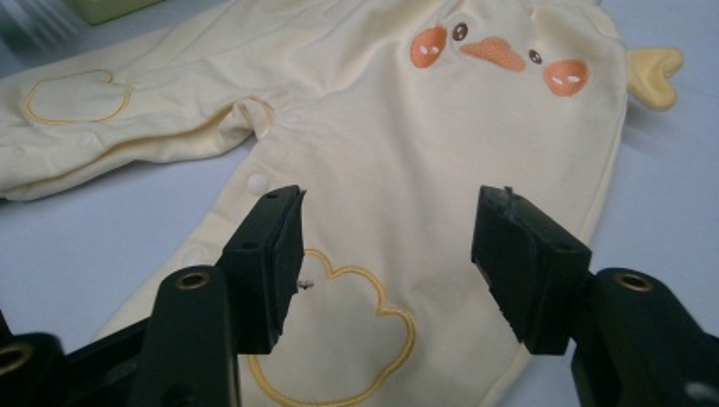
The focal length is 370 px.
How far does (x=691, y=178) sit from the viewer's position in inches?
7.19

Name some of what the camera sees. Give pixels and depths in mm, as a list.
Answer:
- trousers [407, 144]: 205 mm

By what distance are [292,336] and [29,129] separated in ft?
0.662

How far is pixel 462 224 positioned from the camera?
0.171 meters

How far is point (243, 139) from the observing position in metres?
0.214

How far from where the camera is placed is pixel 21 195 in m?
0.189

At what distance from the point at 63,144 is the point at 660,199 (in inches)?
12.25

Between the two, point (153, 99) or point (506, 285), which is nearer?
point (506, 285)

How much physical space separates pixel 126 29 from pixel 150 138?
0.507 feet

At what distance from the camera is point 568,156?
0.196m

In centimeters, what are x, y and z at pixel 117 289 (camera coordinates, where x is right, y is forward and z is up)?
(-10.3, 15.7, -3.7)

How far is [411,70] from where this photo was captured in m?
0.237

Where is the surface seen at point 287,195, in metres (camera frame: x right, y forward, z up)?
(-0.019, 0.098, 0.002)

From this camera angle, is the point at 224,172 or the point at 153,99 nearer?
the point at 224,172

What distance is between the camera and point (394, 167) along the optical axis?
0.635 feet

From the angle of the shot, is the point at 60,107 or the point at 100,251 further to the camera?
the point at 60,107

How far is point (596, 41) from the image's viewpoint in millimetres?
216

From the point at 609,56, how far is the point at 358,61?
0.152 m
